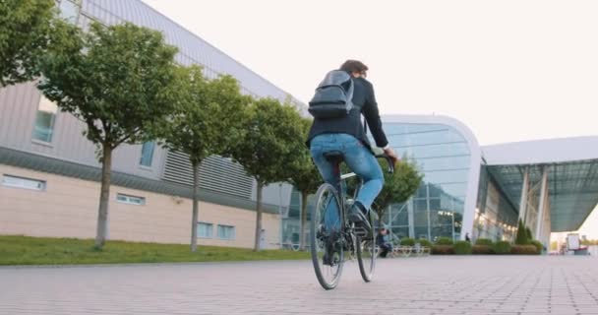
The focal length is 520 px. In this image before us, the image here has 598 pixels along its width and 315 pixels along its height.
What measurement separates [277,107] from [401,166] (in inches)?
410

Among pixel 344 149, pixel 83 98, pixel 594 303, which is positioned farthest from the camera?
pixel 83 98

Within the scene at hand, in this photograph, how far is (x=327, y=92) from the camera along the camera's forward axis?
4980mm

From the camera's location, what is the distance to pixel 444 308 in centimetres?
352

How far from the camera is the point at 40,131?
72.5 ft

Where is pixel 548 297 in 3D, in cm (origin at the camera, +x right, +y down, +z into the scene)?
(205, 115, 430)

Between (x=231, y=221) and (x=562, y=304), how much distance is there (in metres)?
34.8

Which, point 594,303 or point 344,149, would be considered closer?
point 594,303

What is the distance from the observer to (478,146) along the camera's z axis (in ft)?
133

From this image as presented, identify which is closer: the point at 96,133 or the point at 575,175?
the point at 96,133

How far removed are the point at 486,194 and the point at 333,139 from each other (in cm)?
4380

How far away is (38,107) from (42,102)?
0.91 feet

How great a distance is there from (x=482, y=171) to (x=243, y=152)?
2660 cm

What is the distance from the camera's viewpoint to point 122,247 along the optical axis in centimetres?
1880

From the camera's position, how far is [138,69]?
1514cm

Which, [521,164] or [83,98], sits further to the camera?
[521,164]

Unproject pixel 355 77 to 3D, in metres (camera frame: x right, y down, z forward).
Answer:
(0.59, -0.83, 5.41)

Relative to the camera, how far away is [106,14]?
24500mm

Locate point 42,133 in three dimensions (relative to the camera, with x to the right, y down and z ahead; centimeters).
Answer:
(-1089, -102, 2223)

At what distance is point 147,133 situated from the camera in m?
15.4

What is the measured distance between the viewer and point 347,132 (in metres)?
4.92

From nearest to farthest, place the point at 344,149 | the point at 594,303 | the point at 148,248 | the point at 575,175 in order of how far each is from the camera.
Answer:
1. the point at 594,303
2. the point at 344,149
3. the point at 148,248
4. the point at 575,175

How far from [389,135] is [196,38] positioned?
731 inches
